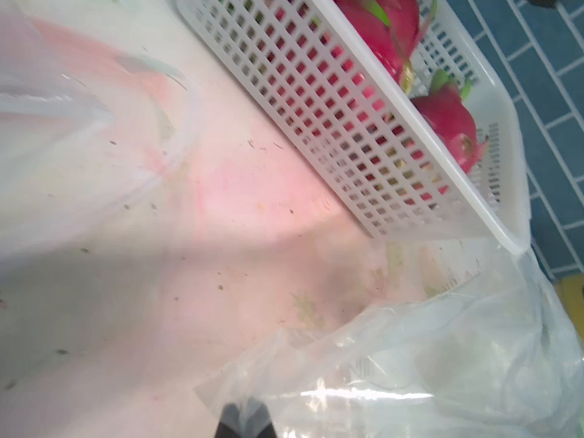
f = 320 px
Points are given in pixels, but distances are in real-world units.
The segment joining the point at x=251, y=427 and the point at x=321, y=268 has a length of 19.3 cm.
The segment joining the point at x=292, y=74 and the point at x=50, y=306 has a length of 20.6 cm.
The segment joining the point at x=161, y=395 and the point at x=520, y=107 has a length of 68.3 cm.
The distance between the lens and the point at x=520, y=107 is 60.7 cm.
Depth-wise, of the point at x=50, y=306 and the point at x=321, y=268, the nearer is the point at x=50, y=306.
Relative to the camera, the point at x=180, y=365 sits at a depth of 16.7 cm.
